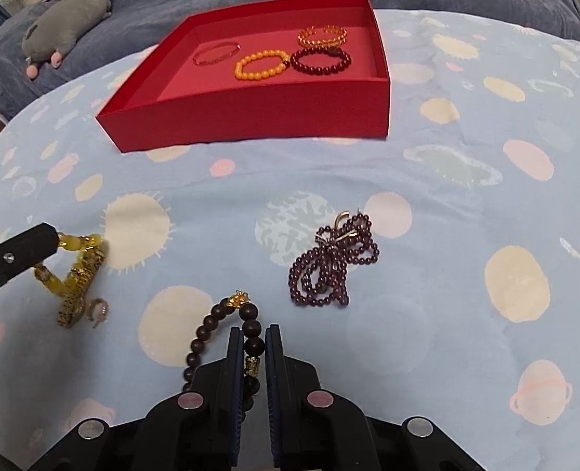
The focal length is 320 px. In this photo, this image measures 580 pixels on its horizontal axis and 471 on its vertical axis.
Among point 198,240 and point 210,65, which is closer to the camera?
point 198,240

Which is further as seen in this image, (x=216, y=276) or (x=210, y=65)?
(x=210, y=65)

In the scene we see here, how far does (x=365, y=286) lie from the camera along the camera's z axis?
166 mm

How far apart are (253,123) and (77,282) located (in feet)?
0.567

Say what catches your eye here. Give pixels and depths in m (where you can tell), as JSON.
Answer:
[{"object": "purple bead strand", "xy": [330, 260]}, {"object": "dark brown bead bracelet", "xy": [252, 325]}, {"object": "light blue cloth", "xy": [461, 169], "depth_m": 0.199}, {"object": "red tray", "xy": [254, 120], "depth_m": 0.228}]

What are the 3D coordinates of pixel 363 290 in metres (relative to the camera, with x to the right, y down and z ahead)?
(0.039, 0.028, 0.165)

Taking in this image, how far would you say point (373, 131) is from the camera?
0.220 m

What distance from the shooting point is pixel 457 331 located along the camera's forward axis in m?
0.144

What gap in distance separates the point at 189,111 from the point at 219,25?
0.243 m

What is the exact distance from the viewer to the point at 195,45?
383 mm

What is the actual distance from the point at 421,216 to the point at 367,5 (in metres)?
0.293

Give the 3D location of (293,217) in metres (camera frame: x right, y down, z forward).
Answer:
(0.002, -0.011, 0.198)

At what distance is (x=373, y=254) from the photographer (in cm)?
17.5

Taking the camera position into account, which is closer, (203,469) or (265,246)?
(203,469)

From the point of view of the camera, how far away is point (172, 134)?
248 mm

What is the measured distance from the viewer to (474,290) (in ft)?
0.505

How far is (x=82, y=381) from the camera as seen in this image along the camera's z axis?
15.7 centimetres
